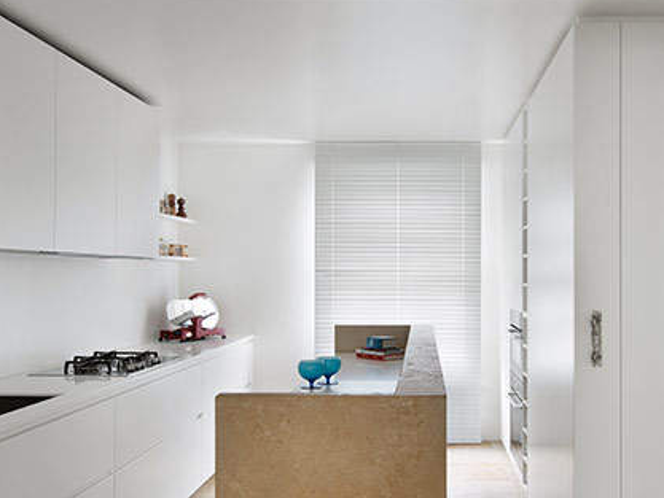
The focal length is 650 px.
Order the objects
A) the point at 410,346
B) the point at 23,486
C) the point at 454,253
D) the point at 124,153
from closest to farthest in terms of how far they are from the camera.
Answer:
the point at 23,486 → the point at 410,346 → the point at 124,153 → the point at 454,253

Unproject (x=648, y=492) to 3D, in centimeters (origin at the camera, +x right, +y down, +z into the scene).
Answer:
(130, 100, 249)

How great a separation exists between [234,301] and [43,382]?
2.52 meters

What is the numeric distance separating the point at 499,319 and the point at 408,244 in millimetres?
979

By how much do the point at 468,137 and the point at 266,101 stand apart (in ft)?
5.67

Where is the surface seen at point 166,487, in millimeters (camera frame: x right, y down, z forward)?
(-919, 1344, 3699)

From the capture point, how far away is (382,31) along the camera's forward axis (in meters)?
2.90

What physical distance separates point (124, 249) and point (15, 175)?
107 cm

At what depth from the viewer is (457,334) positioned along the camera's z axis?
5.20m

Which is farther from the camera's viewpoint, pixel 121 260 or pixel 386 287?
pixel 386 287

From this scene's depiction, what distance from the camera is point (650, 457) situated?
2499mm

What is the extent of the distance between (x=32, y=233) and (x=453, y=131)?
3012 mm

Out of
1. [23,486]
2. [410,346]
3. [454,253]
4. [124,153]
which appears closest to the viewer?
[23,486]

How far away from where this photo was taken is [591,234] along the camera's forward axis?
2.57 meters

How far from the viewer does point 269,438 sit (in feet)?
6.19

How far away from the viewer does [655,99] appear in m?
2.56

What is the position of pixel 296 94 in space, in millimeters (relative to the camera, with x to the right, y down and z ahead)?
(-201, -932, 3995)

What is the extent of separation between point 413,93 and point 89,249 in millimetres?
1987

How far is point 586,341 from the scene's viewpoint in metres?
2.58

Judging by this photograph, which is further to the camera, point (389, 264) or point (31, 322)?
point (389, 264)

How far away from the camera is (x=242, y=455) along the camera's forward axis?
74.6 inches

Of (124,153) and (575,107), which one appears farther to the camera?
(124,153)

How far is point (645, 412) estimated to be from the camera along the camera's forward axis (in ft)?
8.24
